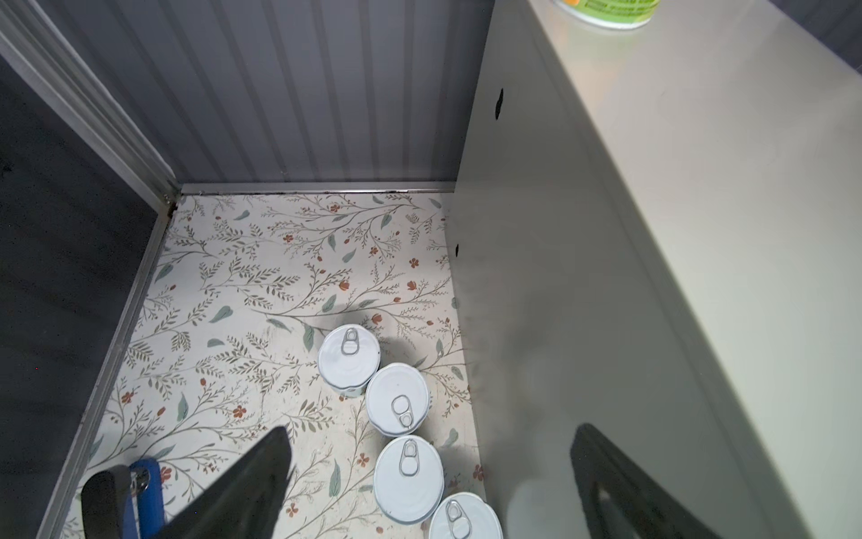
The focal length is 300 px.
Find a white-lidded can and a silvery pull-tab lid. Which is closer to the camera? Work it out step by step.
White-lidded can: at (348, 356), depth ~ 36.8 cm
Silvery pull-tab lid: at (465, 517), depth ~ 30.6 cm
Compare the depths: 30.6 < 36.8
Closer to the camera: silvery pull-tab lid
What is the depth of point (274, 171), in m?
0.56
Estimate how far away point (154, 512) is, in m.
0.33
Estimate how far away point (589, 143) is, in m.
0.15
